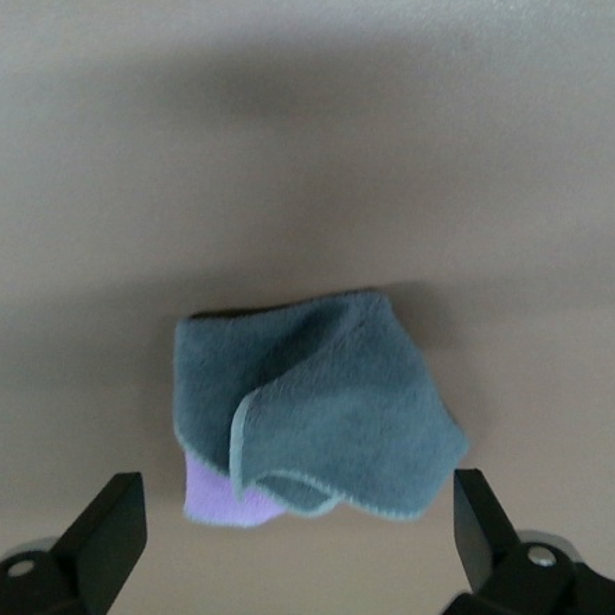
Question: distance gripper fingertips→the purple towel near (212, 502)? Round it. Answer in a sentence.
Answer: The gap from the gripper tips to the purple towel is around 16 cm.

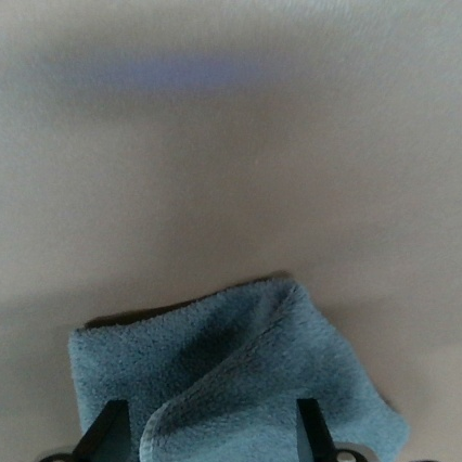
Question: distance gripper fingertips→the towel near (210, 373)? Round it. Answer in a sentence.
Answer: The gap from the gripper tips to the towel near (210, 373) is around 2 cm.

